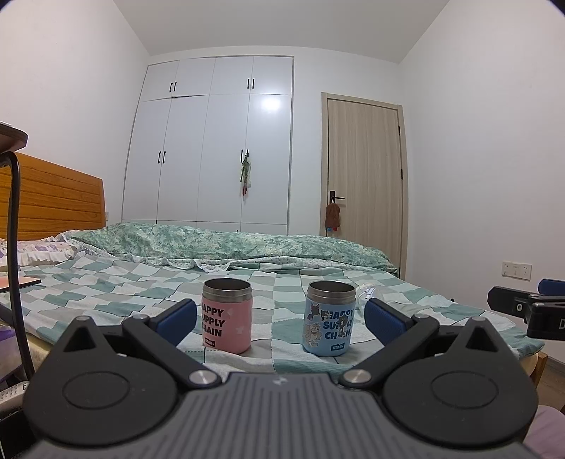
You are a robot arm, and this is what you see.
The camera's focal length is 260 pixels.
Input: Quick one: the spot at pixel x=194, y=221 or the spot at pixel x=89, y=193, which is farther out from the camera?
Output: the spot at pixel x=194, y=221
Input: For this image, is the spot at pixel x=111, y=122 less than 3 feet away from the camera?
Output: no
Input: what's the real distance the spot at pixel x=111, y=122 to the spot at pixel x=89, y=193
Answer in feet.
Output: about 2.5 feet
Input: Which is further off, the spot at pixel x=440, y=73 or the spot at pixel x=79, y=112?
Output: the spot at pixel x=440, y=73
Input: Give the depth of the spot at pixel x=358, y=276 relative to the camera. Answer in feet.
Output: about 3.4 feet
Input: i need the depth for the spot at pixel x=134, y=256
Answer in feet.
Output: about 3.5 feet
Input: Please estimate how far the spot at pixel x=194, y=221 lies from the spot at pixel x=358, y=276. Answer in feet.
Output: about 5.9 feet
